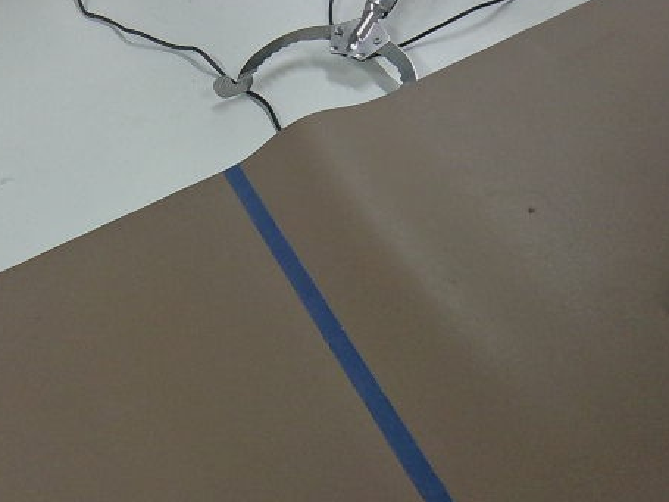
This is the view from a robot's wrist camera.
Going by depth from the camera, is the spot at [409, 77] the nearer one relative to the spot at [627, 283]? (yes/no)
no
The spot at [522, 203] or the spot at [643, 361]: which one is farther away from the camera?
spot at [522, 203]
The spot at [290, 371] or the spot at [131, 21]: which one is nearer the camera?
spot at [290, 371]
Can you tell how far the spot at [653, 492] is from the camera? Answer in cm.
27.1
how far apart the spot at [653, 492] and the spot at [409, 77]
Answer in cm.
37.1
